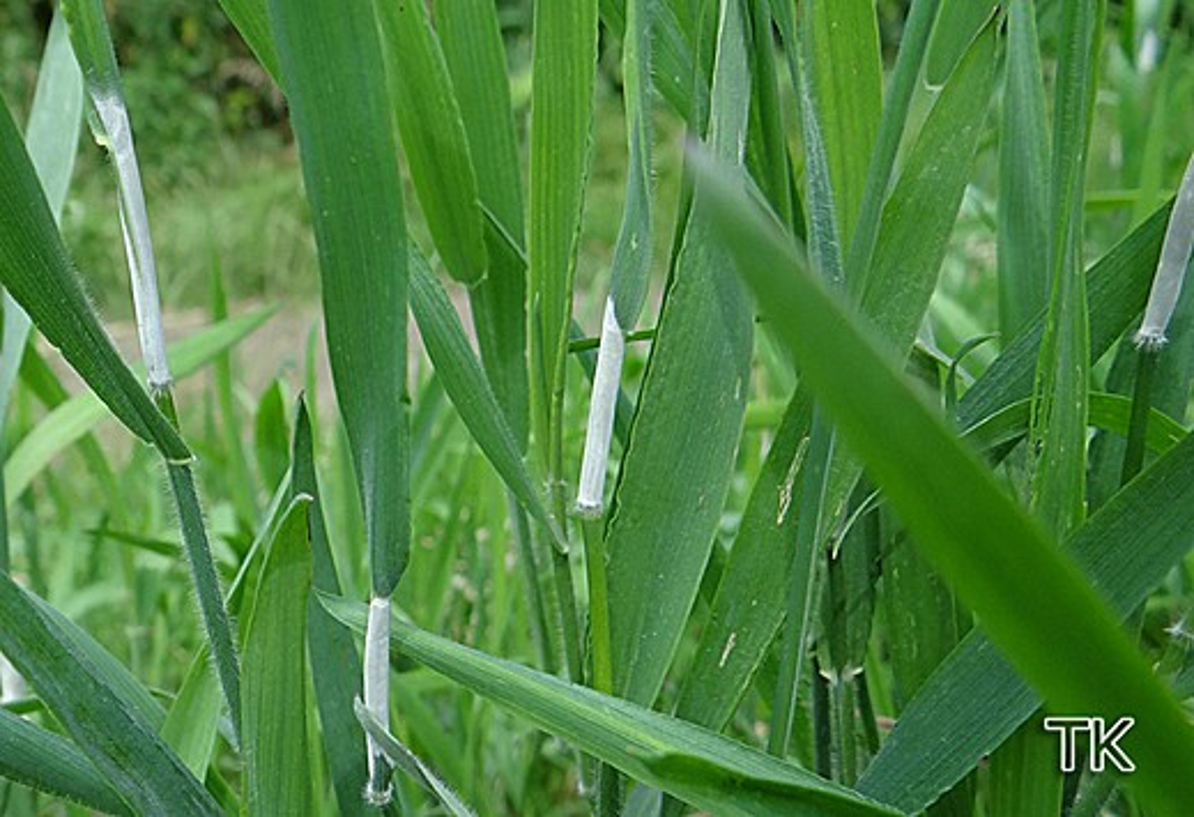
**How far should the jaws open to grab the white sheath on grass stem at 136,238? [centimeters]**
0.3cm

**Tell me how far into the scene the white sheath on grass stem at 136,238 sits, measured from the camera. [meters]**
0.372m

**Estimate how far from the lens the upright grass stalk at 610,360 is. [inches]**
14.8in

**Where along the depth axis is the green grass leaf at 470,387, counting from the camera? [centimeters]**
39.1cm

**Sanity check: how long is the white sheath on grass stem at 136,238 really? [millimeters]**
44mm

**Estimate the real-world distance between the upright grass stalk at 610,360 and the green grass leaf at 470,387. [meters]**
0.027m

